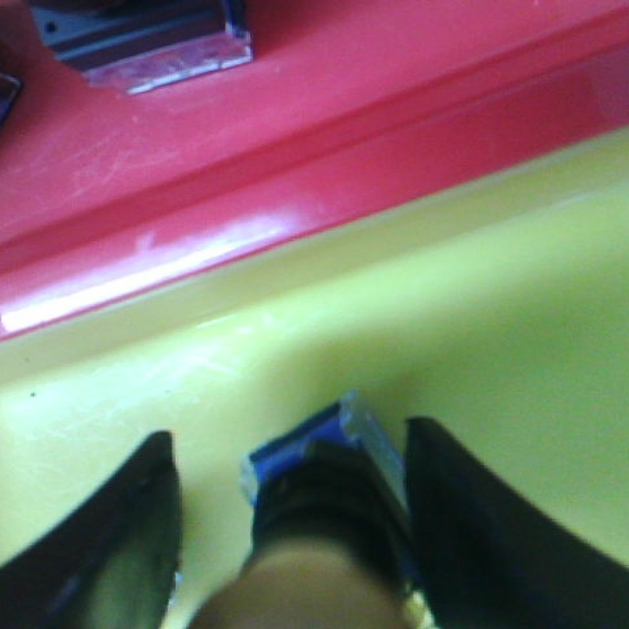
- To get my fingers lined up with the red tray at <108, 195>, which way and how far do I move sideways?
- Left: 4.8 cm.
- To get my fingers lined up with the yellow tray at <523, 307>, which way and how far do I move sideways?
- Right: 5.3 cm.
- Still short of the red tray at <108, 195> after the jaws advance 10 cm straight ahead?
- No.
- Along the direction of approach, how far does the yellow tray at <523, 307> lie ahead of the tips?
- Around 4.4 cm.
